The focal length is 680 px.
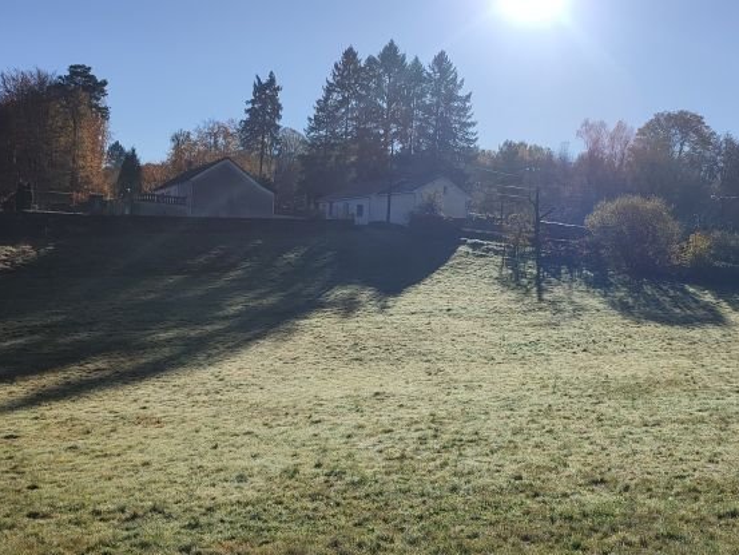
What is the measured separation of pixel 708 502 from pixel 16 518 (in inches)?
327

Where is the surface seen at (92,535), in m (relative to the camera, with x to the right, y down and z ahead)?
(-3.09, 2.88, 7.52)

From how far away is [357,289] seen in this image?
118ft

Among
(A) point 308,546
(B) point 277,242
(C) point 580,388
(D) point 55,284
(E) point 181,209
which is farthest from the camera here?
(E) point 181,209

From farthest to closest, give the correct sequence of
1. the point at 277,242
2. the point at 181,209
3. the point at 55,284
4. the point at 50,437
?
the point at 181,209
the point at 277,242
the point at 55,284
the point at 50,437

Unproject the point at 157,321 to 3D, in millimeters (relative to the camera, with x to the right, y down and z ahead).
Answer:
(-8472, 1757, 26906)

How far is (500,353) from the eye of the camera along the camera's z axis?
2272cm

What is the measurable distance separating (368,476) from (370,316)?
2010 centimetres

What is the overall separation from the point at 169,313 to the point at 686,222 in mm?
64413

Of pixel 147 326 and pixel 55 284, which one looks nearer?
pixel 147 326

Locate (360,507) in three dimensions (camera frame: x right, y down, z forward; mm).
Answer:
(-117, 2804, 8280)

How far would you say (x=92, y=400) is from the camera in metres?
16.1

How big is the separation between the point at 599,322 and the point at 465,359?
10602 mm

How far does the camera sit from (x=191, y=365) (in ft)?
66.9

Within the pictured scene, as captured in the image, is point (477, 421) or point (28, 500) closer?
point (28, 500)

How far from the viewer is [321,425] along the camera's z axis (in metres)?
13.0

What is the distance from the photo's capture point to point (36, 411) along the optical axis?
1495 cm

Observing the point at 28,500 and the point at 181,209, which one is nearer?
the point at 28,500

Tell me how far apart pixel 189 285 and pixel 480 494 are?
27.5m

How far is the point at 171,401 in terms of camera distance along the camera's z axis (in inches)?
621

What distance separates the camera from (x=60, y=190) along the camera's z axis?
60.1 metres

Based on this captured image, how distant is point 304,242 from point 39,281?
1893 centimetres

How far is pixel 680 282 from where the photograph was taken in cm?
4363
